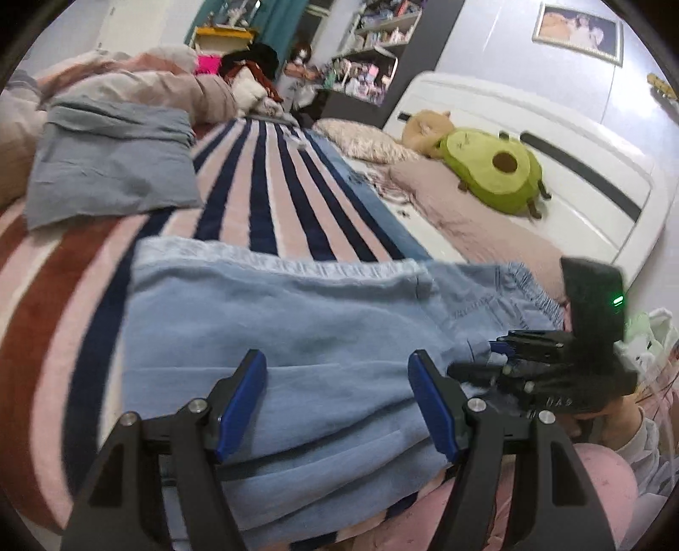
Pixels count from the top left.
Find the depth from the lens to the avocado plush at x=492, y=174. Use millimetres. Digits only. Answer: 633
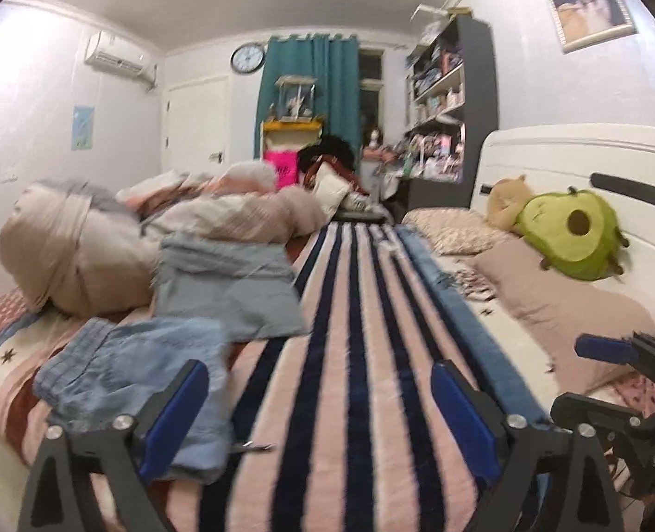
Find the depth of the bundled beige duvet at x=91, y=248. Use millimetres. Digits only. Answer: 435
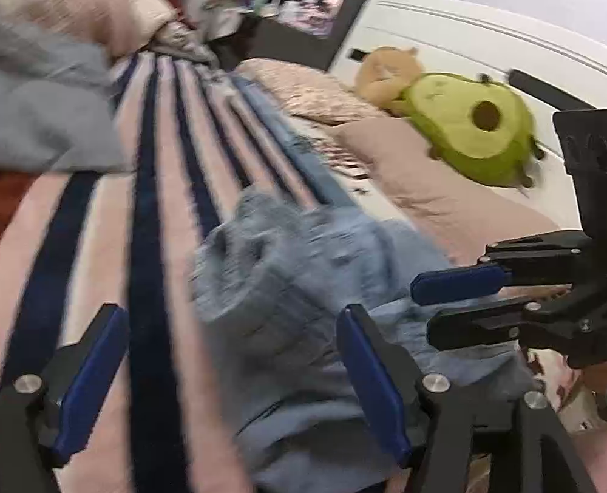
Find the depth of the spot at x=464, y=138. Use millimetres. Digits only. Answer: 817
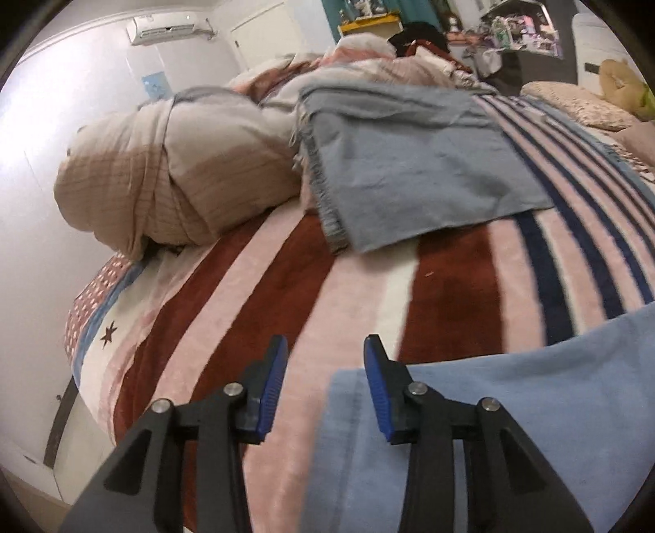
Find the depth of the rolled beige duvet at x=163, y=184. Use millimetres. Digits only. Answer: 280
